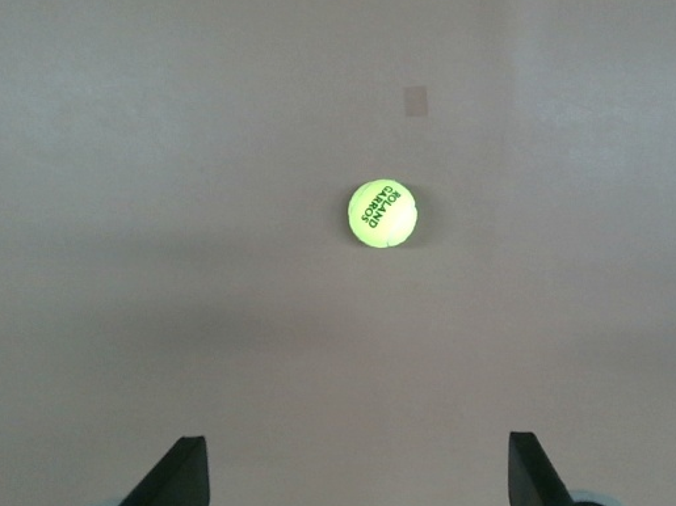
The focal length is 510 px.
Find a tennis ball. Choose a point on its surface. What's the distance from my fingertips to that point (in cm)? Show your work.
Where the fingertips would meet: pixel (362, 445), depth ≈ 16.4 cm
Tennis ball: pixel (383, 215), depth ≈ 48.4 cm
Ahead = object depth − fingertip depth = 48.4 − 16.4 = 32.0 cm
Right of the fingertips ≈ 0.1 cm
Down from the fingertips ≈ -9.8 cm
Distance = √(ahead² + right² + down²) = √(32.0² + 0.1² + (-9.8)²) = 33.5 cm
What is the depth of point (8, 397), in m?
0.58
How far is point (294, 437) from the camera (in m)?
0.58
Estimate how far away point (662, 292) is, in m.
0.56
